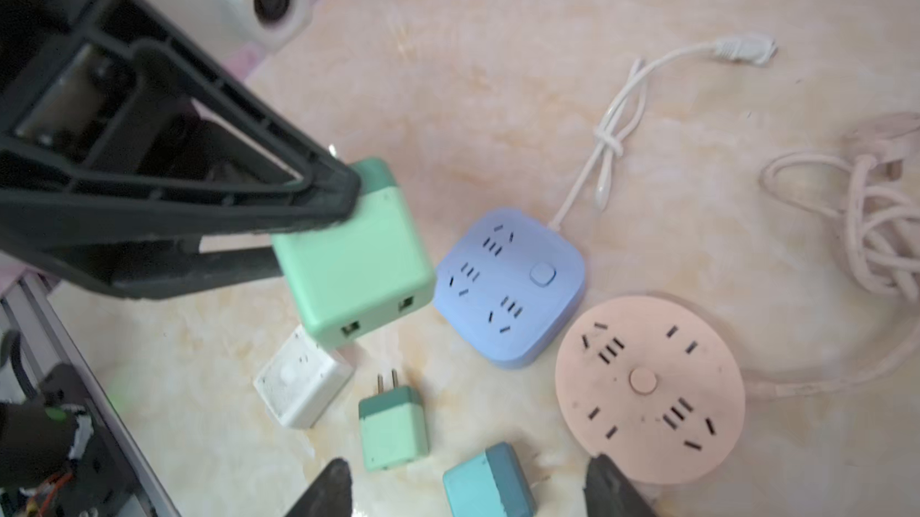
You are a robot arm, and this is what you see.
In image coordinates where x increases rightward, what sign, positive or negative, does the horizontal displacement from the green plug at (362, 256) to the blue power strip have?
Positive
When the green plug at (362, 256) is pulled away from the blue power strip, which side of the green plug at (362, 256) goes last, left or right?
Right
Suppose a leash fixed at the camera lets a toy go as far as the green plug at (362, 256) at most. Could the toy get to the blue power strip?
No
